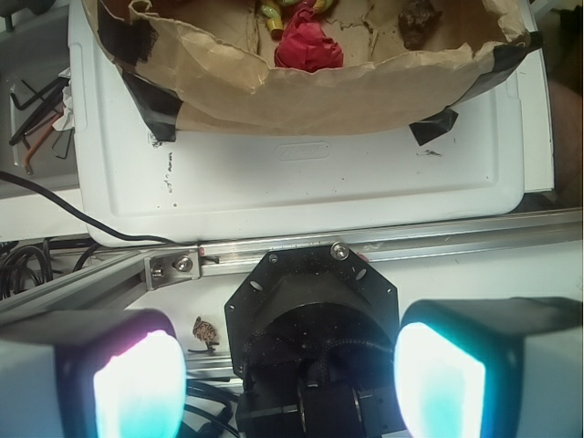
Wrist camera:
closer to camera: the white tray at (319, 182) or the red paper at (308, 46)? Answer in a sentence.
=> Between the white tray at (319, 182) and the red paper at (308, 46), the one closer to the camera is the red paper.
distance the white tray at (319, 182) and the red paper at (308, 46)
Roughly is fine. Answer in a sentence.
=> The Euclidean distance from the white tray at (319, 182) to the red paper at (308, 46) measures 4 in.
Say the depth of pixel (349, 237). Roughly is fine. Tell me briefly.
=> Along the camera's viewing axis, pixel (349, 237) is 11 in out.
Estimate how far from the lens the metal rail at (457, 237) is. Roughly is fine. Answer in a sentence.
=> Looking through the camera, the metal rail at (457, 237) is about 11 in away.
